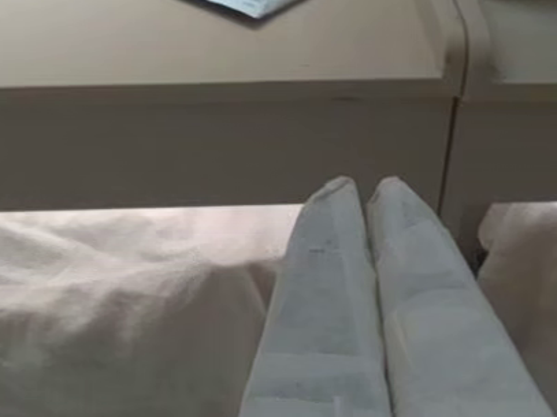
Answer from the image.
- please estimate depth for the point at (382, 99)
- 23 inches
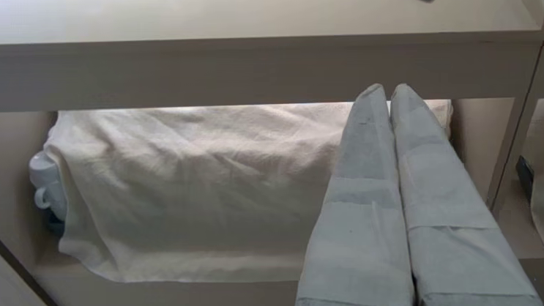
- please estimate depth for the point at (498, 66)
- 21 inches
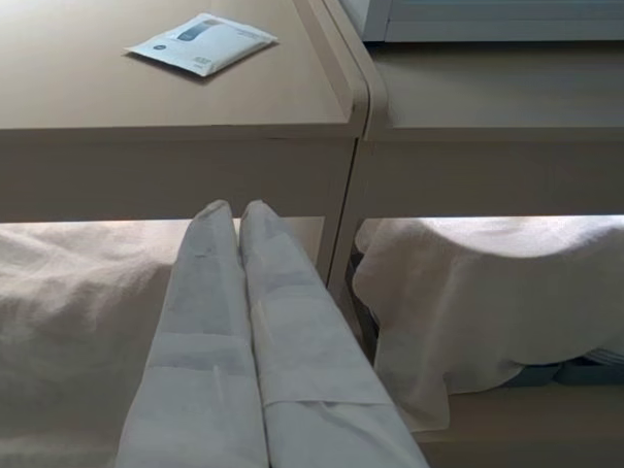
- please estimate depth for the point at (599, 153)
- 26 inches
